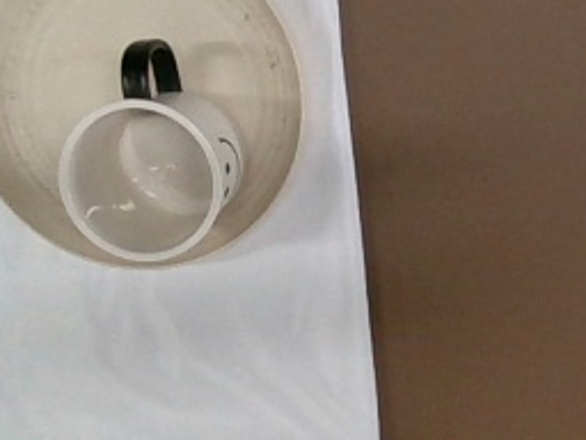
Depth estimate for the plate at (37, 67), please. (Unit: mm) 629 millimeters
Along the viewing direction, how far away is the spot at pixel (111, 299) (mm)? 662 millimeters
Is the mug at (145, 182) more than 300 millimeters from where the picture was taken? yes
